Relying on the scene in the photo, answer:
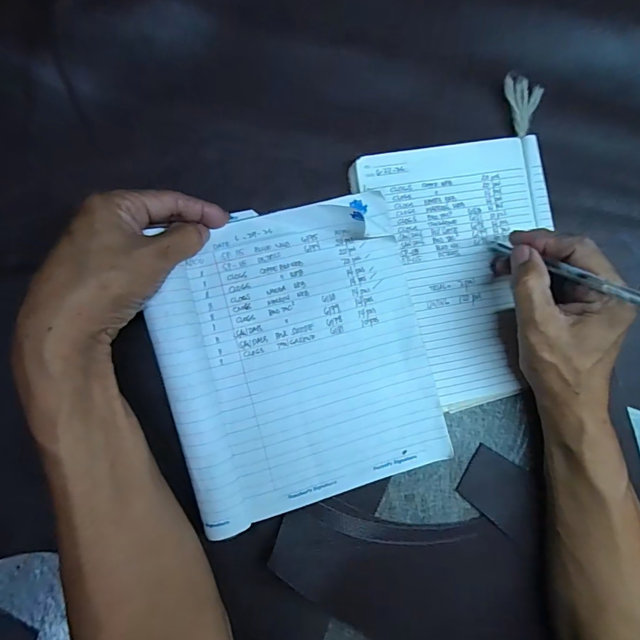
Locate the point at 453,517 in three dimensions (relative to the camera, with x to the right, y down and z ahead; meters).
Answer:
(0.105, 0.155, 0.328)

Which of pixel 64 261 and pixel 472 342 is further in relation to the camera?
pixel 472 342

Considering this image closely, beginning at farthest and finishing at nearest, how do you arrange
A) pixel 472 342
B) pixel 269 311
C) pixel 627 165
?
pixel 627 165
pixel 472 342
pixel 269 311

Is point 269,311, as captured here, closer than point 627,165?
Yes

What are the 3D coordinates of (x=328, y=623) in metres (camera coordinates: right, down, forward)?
(0.007, 0.224, 0.308)

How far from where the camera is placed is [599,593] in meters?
0.280

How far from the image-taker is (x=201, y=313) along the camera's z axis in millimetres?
287

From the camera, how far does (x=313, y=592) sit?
0.302m

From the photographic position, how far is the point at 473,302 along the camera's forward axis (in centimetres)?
32.7

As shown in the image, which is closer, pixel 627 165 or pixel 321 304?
pixel 321 304

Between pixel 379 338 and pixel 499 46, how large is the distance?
266 mm

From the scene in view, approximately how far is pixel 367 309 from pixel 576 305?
13.7cm

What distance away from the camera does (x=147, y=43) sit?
0.310 meters

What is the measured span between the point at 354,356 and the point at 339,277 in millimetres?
59

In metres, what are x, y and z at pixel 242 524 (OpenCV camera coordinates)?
(-0.053, 0.140, 0.286)

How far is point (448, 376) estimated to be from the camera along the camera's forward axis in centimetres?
31.9

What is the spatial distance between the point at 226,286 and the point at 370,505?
197 mm

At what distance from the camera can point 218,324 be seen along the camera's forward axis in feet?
0.947

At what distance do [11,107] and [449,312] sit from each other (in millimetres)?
351

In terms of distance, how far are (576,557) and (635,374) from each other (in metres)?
0.159

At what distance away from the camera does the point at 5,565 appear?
0.936ft

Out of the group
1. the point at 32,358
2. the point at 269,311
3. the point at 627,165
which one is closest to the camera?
the point at 32,358

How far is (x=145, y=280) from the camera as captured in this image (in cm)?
24.0
